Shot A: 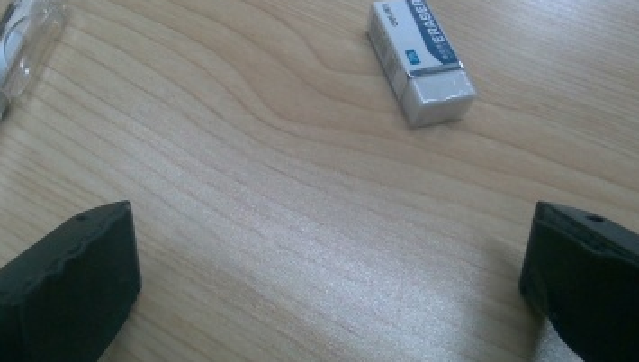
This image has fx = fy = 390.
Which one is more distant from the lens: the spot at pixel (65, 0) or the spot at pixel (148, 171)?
spot at pixel (65, 0)
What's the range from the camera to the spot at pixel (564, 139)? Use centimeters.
12.1
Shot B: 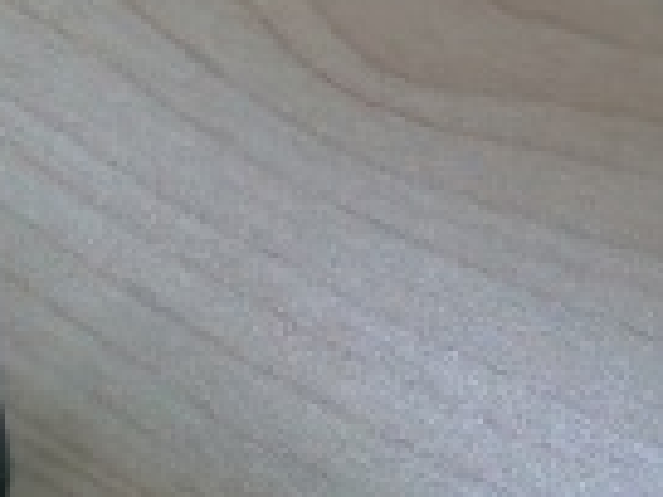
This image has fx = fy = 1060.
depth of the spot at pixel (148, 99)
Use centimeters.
11.7
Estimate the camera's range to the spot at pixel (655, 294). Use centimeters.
10.2
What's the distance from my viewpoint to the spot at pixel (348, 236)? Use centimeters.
10.8
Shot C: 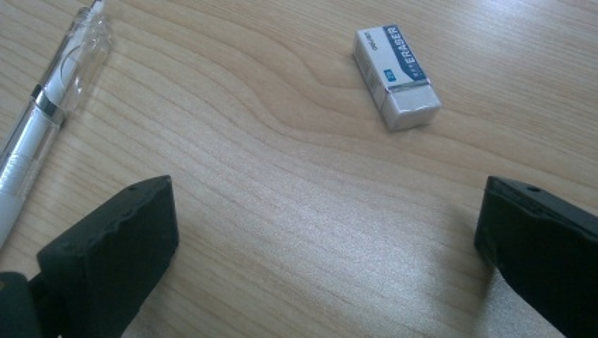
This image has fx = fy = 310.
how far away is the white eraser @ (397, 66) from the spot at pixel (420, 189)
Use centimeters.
4.6
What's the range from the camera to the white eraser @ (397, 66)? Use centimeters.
11.4
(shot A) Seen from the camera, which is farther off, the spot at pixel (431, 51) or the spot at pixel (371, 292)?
spot at pixel (431, 51)
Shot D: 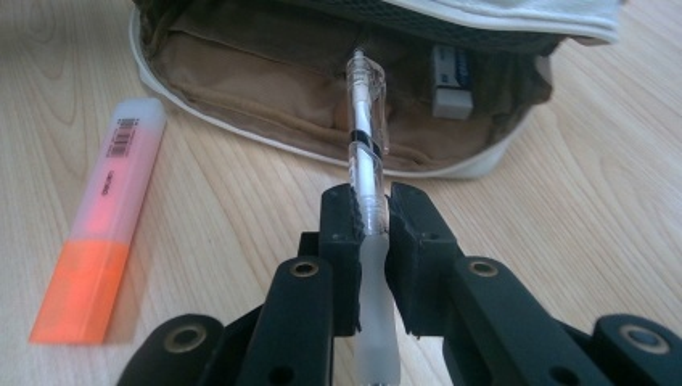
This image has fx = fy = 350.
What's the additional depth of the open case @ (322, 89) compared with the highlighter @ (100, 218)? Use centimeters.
3.3
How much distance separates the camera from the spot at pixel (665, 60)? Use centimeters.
20.4
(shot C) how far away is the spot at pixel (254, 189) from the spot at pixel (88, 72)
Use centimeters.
8.8
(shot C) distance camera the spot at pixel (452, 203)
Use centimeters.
10.3
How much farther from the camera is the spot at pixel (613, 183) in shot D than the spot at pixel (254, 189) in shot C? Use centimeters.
6.4
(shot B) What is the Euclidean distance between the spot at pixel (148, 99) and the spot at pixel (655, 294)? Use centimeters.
5.8
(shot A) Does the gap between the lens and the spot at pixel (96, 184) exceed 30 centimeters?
no
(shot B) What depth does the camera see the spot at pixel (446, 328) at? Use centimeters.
10.3
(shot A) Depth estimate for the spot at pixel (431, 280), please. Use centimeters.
9.9
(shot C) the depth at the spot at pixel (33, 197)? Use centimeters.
10.4
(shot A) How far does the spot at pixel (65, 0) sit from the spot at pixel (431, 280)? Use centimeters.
15.7
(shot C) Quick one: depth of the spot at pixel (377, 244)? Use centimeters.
9.7
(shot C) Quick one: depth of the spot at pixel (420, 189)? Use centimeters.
10.5
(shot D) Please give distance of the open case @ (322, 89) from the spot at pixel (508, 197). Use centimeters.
10.7
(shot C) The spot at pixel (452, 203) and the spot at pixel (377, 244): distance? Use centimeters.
3.0
